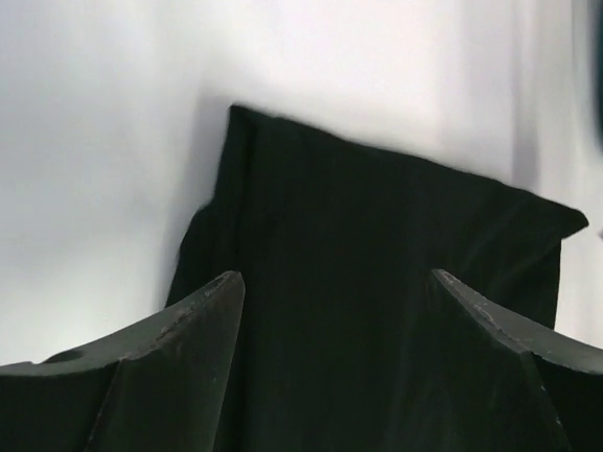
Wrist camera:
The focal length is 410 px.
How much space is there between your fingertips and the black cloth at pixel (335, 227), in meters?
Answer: The gap is 0.060 m.
